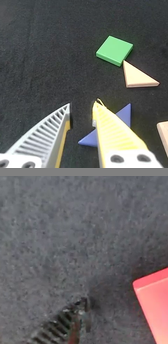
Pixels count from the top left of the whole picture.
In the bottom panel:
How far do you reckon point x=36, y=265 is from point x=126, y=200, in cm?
5.0 cm.
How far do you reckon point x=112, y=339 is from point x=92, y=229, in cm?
6.1 cm.
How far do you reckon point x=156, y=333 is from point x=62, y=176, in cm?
8.2 cm.
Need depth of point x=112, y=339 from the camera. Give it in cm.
13.0 cm.
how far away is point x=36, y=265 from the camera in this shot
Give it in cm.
11.7 cm.
